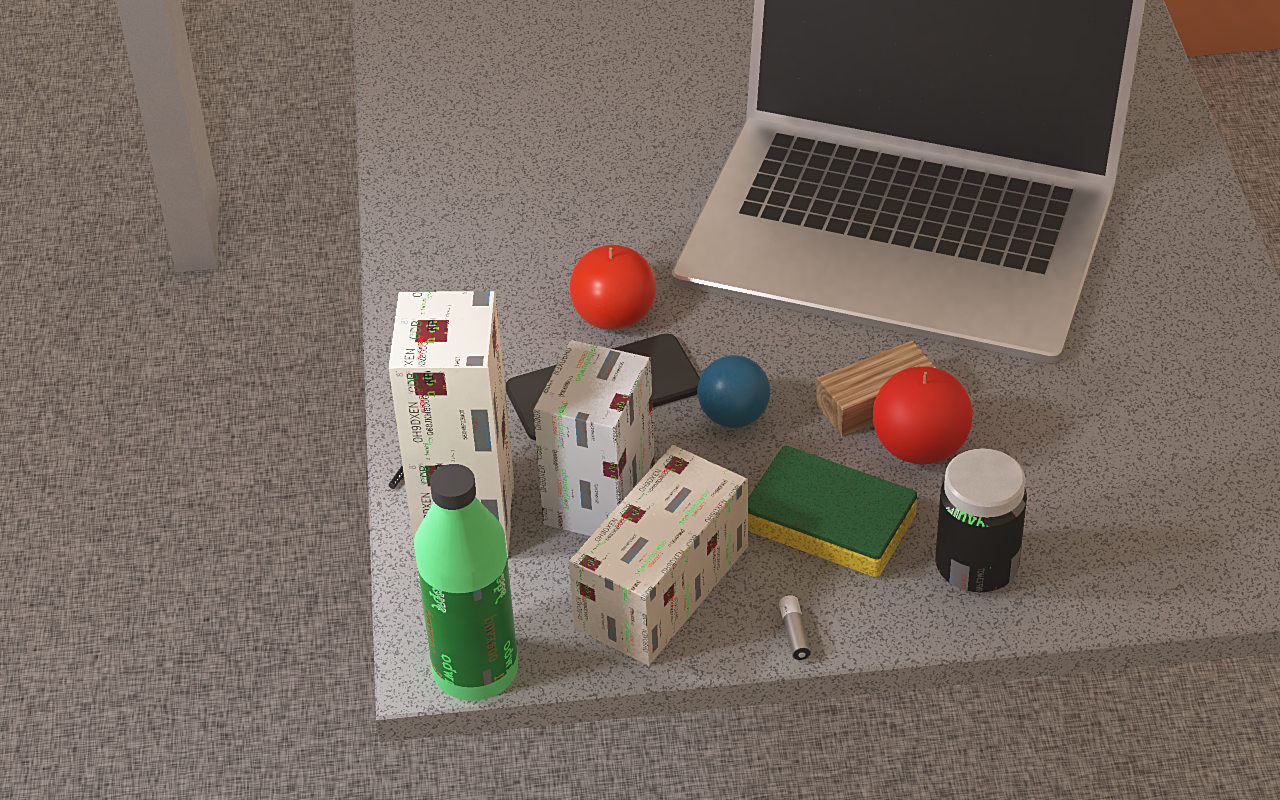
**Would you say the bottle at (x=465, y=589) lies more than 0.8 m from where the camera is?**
yes

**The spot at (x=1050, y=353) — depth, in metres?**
approx. 2.0 m

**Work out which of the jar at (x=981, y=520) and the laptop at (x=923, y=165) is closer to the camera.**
the jar

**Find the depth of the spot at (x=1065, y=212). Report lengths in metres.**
approx. 2.1 m

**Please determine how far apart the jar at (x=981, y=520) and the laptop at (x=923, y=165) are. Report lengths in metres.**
approx. 0.5 m

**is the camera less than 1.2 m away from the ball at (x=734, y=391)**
no

